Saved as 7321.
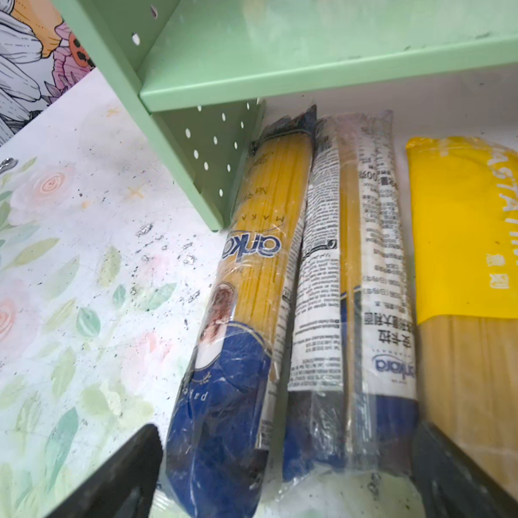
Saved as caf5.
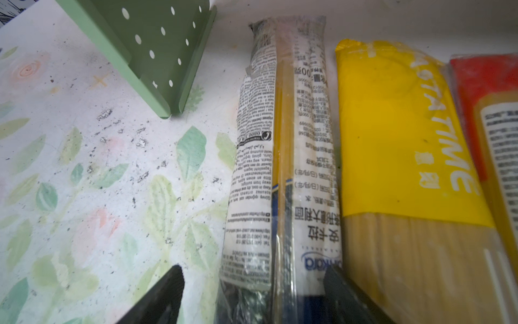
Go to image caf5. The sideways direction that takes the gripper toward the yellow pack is right.
